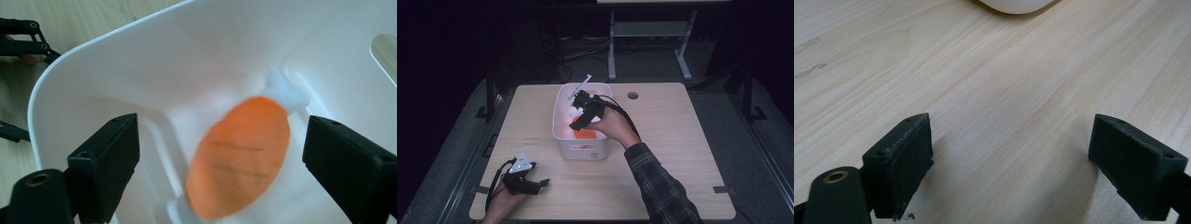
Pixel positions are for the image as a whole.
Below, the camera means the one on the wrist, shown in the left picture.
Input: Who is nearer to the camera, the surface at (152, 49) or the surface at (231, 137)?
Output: The surface at (152, 49)
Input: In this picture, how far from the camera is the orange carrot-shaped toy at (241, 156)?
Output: 7.7 inches
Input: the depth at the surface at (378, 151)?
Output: 2.6 inches
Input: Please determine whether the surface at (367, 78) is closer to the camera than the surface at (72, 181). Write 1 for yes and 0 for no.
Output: 0
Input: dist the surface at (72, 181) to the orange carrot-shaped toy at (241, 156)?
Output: 6.1 inches
